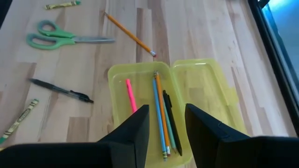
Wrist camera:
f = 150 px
Q1. Along the gripper's pointing direction, how far is the fingertip plane from the pink marker @ column 130, row 95 in millimetres?
A1. The remaining forward travel before the fingers are even with the pink marker @ column 130, row 95 is 202 mm.

Q2. Relative to my fingertips, how far to the side is the pink marker @ column 130, row 95 in millimetres?
A2. The left/right gap between the gripper fingers and the pink marker @ column 130, row 95 measures 58 mm left.

